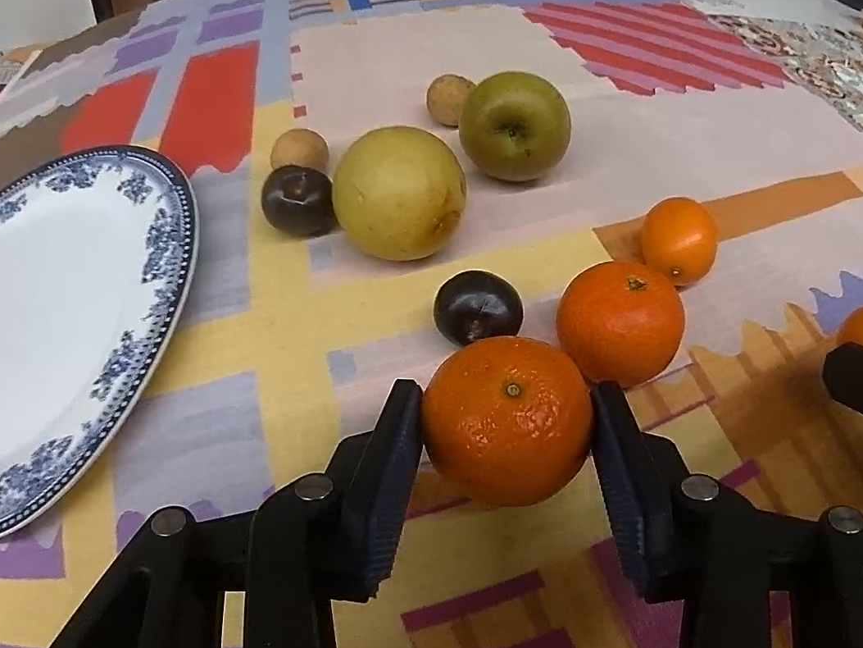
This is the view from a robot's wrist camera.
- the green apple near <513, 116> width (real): 47 mm.
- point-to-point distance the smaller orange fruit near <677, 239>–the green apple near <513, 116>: 81 mm.
